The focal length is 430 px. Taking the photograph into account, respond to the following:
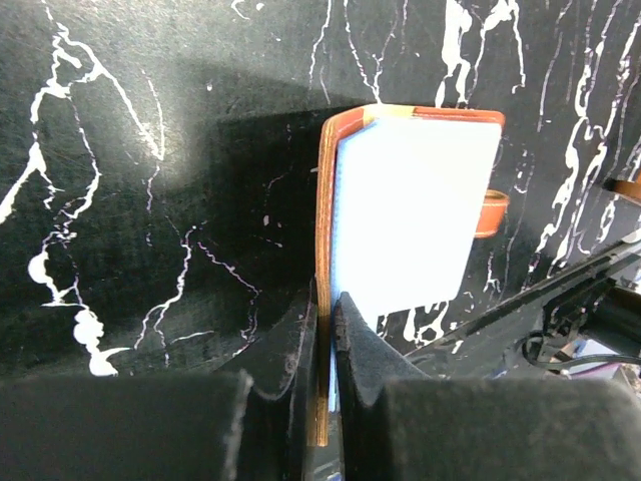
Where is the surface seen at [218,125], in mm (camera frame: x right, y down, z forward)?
(-33, -37, 142)

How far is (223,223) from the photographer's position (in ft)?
0.515

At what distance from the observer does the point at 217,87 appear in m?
0.137

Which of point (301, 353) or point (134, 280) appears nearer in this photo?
point (301, 353)

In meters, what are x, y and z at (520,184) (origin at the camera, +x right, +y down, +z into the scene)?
(0.127, -0.035, 0.270)

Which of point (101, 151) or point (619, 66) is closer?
point (101, 151)

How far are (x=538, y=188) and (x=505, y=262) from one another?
0.054 meters

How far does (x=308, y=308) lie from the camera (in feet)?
0.399

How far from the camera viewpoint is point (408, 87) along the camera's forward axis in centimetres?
18.3

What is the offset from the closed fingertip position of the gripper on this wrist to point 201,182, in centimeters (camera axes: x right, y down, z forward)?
(-4.1, -3.8, -0.3)

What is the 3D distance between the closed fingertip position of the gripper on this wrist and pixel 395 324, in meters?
0.109

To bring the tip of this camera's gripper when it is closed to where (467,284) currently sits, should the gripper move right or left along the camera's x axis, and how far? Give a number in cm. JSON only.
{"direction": "right", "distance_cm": 9.3}

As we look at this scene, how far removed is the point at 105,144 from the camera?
12.4 centimetres

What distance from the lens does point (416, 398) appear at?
0.106ft

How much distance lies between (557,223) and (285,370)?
31.2 cm

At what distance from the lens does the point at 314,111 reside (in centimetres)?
16.1

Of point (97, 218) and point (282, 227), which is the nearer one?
point (97, 218)

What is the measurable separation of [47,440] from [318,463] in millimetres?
258

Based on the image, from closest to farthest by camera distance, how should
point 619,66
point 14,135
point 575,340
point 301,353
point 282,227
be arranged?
point 301,353 < point 14,135 < point 282,227 < point 619,66 < point 575,340

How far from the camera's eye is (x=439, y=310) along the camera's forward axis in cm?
26.9

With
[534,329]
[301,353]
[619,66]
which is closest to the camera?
[301,353]

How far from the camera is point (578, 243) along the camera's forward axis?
0.365 meters

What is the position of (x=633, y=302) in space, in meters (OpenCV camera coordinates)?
(0.300, 0.059, 0.402)

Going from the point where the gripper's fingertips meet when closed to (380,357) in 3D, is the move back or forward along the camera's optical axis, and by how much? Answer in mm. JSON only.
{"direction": "back", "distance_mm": 63}

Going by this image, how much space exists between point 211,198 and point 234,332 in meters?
0.059

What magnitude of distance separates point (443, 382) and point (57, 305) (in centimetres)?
13.5

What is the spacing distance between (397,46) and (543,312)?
0.305 meters
